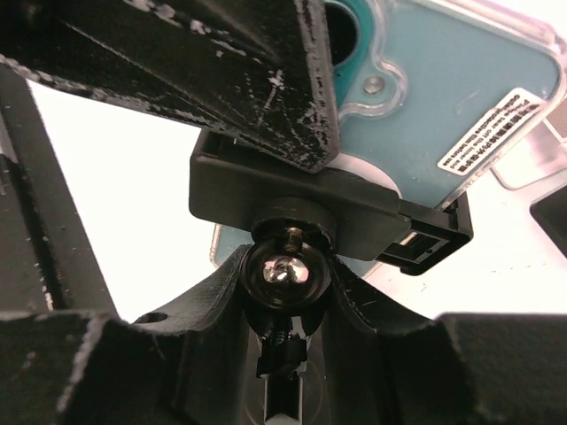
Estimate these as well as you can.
> From the camera, how far is the point at 179,115? Tell me briefly.
The camera sees the point at 179,115 at a depth of 8.4 centimetres.
> camera to the point at 231,293 longer than camera to the point at 472,268?
No.
> Estimate, in the real 3D scene, the distance from the point at 231,293 to the point at 472,268. Tell me briefly.
The distance of the point at 231,293 from the point at 472,268 is about 25.7 centimetres.
